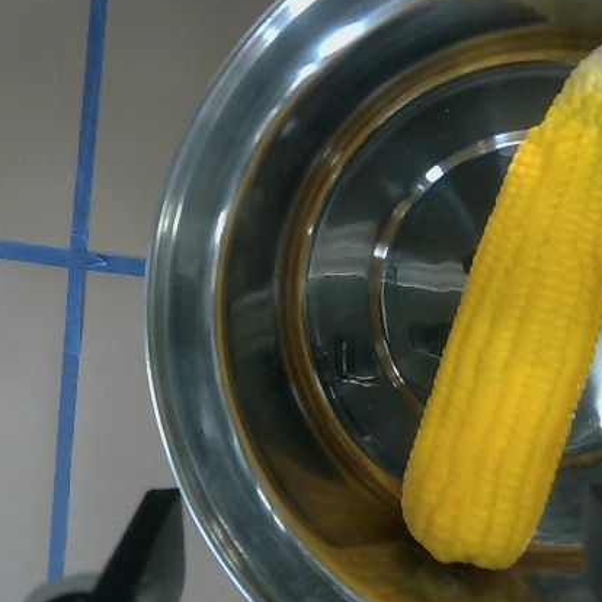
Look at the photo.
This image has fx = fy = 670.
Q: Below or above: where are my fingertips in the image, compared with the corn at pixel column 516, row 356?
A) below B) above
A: A
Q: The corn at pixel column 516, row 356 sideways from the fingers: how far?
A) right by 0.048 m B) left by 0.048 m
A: A
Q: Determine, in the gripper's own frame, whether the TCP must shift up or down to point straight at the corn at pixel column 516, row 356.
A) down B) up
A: B
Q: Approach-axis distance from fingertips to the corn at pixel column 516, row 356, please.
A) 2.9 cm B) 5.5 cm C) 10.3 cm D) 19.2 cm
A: B
